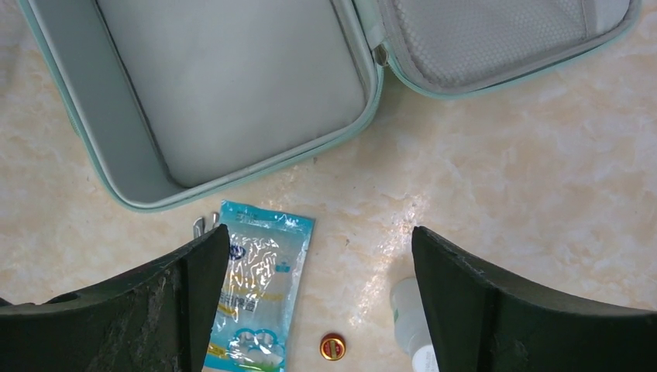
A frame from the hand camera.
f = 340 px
- Fingertips to the teal packet: how far in mm?
- 189 millimeters.
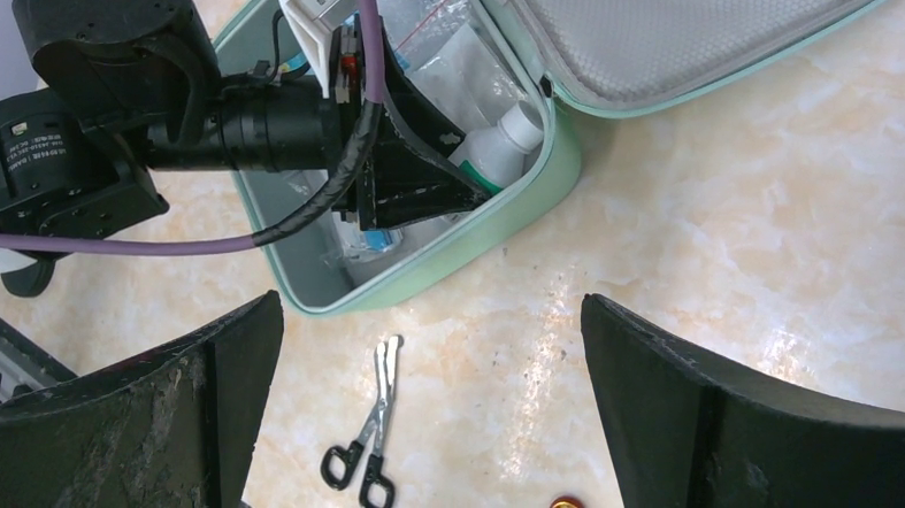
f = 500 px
- Fingertips to the medicine kit: how far in mm?
- 200 millimeters.
